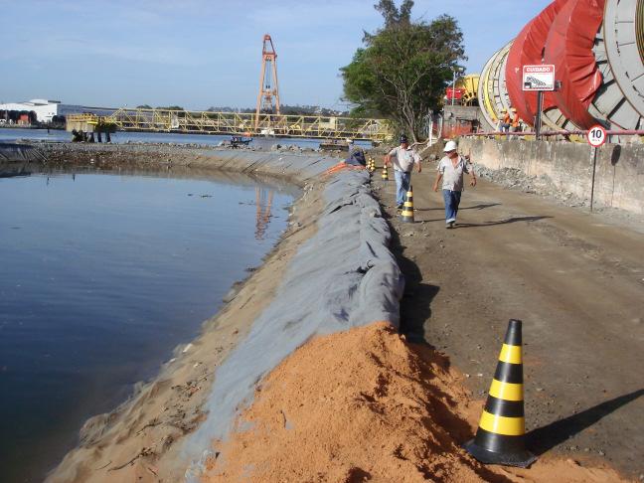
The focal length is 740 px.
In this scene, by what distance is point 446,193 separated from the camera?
14.8 meters

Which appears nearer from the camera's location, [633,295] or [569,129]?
[633,295]

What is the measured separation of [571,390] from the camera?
21.3 ft

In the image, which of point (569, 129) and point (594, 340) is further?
point (569, 129)

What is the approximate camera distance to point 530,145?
1031 inches

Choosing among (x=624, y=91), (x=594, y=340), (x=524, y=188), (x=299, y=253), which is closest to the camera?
(x=594, y=340)

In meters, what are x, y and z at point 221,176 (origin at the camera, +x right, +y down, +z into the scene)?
(-7.43, -4.80, 54.84)

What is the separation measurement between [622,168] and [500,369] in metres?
13.7

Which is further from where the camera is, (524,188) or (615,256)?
(524,188)

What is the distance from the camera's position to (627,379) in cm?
673

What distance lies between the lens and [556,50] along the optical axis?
2480cm

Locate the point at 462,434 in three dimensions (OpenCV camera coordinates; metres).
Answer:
(1.06, 1.46, 5.63)

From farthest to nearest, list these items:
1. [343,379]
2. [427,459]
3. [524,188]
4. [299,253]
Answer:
[524,188]
[299,253]
[343,379]
[427,459]

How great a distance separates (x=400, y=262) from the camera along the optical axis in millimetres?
11906

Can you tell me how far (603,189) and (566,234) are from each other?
4610 millimetres

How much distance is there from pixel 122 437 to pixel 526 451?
4408 millimetres

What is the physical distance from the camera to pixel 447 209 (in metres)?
15.1

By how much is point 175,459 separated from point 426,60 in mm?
52462

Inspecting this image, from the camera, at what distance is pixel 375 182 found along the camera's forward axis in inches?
1159

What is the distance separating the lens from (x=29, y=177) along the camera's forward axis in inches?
1911

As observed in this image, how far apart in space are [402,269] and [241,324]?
2562 millimetres

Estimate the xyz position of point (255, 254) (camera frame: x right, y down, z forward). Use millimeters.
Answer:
(-1833, 372, 20641)

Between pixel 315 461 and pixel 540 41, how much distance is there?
29.8 meters
